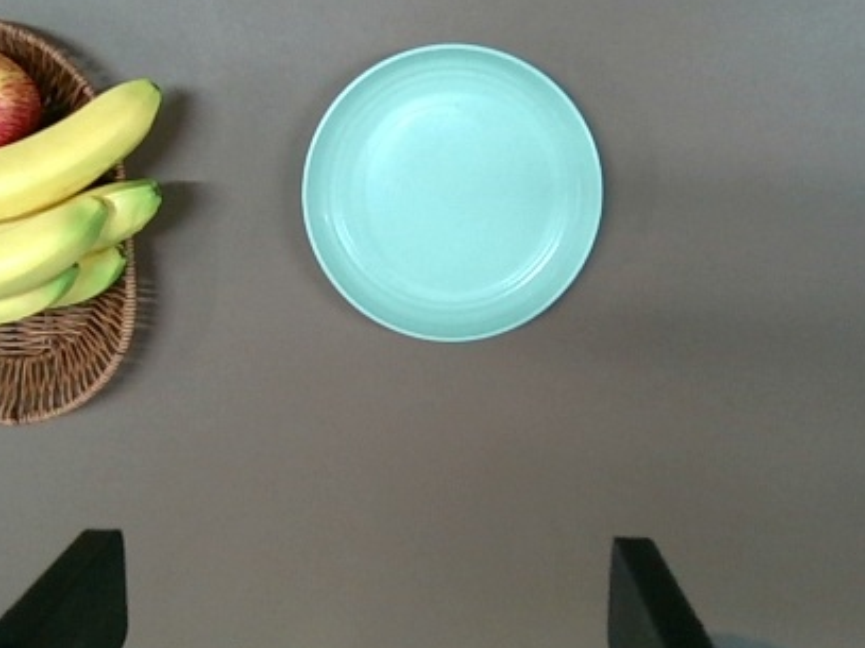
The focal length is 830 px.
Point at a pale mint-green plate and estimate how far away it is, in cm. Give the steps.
Location: (453, 177)
Endpoints: (302, 193), (602, 193)
Apparent size = 602 − 302 = 300 px
Actual size ≈ 20.0 cm
Depth = focal length × actual size ÷ apparent size = 830 × 20.0 ÷ 300 = 55.3 cm
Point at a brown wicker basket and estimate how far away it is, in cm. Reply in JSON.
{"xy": [28, 370], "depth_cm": 59.5}
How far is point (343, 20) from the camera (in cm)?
54.8
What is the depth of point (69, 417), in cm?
61.8
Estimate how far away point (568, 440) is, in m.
0.612
